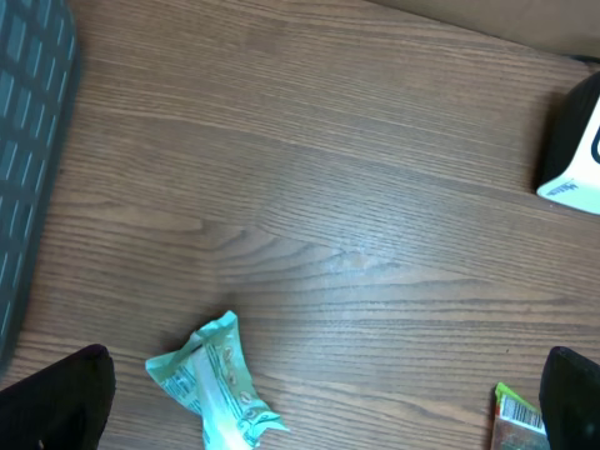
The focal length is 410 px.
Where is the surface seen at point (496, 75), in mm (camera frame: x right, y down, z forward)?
(207, -157, 415)

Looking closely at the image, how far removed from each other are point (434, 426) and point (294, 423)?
131 millimetres

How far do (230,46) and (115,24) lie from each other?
0.354 feet

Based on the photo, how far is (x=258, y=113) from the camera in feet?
1.28

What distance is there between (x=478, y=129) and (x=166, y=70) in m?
0.31

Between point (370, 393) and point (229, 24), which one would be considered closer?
point (370, 393)

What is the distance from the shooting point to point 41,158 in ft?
1.06

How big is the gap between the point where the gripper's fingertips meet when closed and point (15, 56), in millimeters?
285

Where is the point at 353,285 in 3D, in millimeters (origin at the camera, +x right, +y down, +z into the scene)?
(50, 57, 379)

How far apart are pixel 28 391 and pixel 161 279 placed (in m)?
0.31

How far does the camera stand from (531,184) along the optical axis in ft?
1.33

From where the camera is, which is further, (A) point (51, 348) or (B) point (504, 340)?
(B) point (504, 340)

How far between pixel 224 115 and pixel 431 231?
0.23m

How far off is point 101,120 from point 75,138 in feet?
0.09

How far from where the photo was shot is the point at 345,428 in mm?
363

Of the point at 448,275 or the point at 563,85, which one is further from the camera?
the point at 563,85

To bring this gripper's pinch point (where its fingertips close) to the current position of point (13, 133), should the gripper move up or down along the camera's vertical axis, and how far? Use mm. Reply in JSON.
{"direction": "up", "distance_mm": 94}

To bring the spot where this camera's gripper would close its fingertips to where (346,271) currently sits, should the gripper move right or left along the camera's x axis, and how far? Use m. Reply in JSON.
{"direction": "right", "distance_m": 0.040}

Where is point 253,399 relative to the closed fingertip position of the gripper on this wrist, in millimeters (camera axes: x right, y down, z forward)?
(-42, 108, 237)

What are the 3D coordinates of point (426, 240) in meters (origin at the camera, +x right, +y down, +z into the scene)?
(0.124, 0.015, 0.389)

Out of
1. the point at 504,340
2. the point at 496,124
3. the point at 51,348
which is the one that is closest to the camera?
the point at 51,348

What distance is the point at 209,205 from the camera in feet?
1.24

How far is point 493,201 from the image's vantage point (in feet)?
1.31

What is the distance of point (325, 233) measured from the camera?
0.38m

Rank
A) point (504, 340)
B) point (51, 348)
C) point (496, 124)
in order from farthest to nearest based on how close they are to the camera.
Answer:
point (496, 124), point (504, 340), point (51, 348)

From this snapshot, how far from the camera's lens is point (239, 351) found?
13.29 inches

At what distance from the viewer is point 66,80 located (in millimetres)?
347
